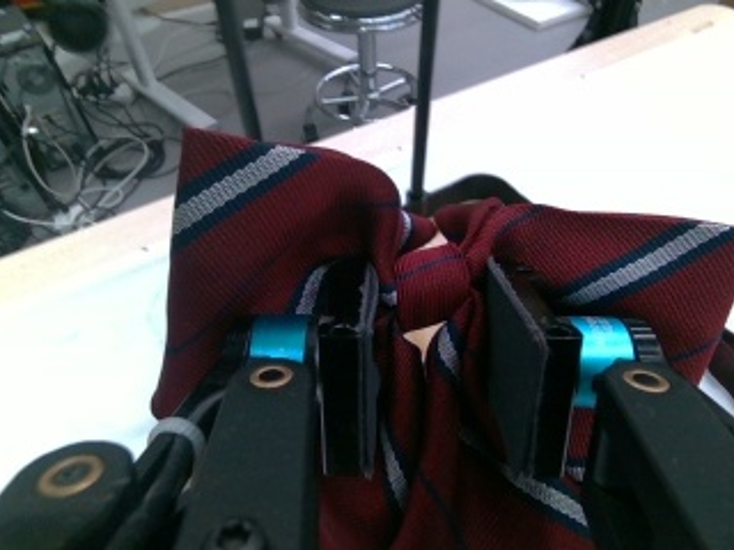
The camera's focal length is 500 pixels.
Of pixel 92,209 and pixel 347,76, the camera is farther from pixel 347,76.
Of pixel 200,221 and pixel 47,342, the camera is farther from pixel 47,342.
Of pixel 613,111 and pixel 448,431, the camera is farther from pixel 613,111.
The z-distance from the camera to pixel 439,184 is 356mm.
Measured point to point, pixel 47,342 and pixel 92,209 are 1188mm apart.
